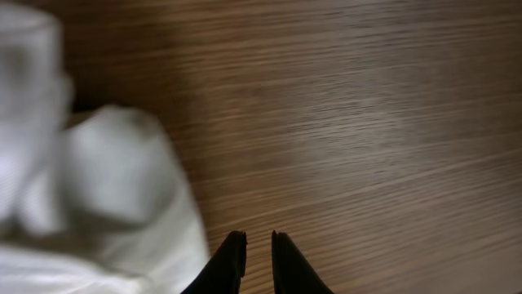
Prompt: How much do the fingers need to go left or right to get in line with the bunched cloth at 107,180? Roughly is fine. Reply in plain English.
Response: To line the gripper up with the bunched cloth at 107,180, it needs to move 7 centimeters left.

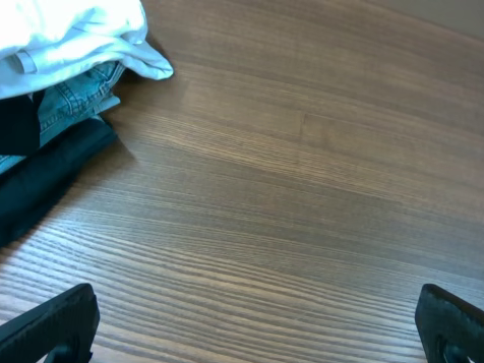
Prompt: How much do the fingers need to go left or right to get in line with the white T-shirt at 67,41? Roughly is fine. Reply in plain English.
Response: To line the gripper up with the white T-shirt at 67,41, it needs to move 18 centimeters left.

